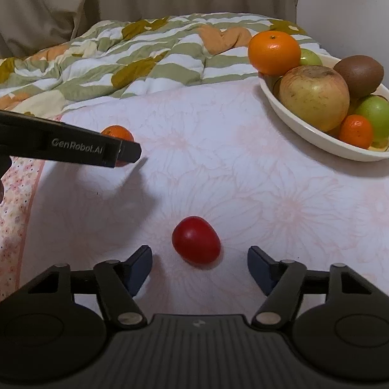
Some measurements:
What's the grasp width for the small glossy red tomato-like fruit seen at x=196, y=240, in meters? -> 0.037 m
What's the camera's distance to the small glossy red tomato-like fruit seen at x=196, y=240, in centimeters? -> 15.2 cm
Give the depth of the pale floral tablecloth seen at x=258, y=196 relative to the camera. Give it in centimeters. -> 19.1 cm
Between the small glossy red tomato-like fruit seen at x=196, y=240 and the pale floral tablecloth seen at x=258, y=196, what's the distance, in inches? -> 2.8 in
